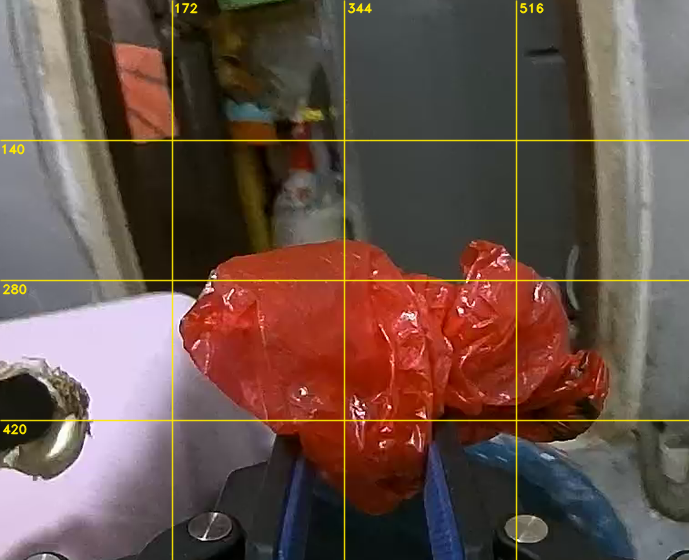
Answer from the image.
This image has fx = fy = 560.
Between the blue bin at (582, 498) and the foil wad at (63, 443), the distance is 0.28 m.
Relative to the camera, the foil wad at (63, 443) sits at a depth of 0.14 m.
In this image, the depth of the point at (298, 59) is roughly 1.73 m.
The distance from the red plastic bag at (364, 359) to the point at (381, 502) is 0.03 m.
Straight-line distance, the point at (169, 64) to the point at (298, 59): 0.51 m.
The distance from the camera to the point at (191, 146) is 1.44 m.
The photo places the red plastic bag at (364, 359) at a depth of 0.11 m.
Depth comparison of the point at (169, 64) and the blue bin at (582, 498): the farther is the point at (169, 64).
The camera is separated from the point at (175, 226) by 1.52 m.
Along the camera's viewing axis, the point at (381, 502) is 0.11 m out.
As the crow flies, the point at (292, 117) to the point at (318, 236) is 0.46 m.
